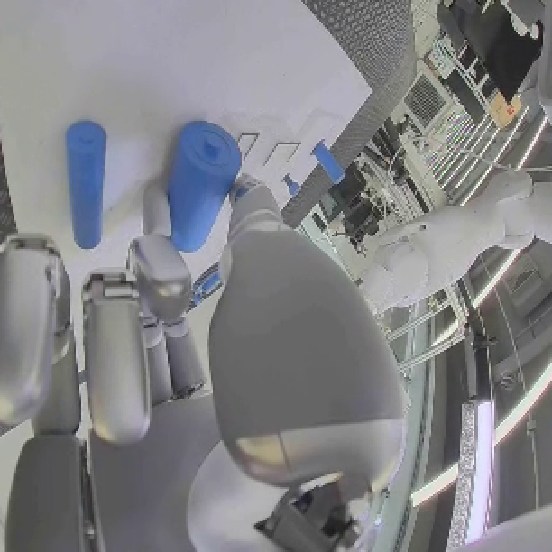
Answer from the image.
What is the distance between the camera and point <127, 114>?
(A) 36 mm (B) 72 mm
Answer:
B
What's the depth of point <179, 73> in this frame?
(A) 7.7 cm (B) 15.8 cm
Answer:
A
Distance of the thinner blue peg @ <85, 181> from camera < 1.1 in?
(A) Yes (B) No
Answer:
B
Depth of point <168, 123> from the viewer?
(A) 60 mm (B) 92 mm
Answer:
B
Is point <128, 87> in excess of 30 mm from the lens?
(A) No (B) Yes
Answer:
B
